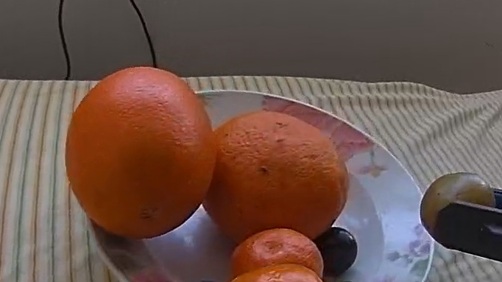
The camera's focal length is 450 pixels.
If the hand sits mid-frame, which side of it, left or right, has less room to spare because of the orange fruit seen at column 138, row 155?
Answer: left
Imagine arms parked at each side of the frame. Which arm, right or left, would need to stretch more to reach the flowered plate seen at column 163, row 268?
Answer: right
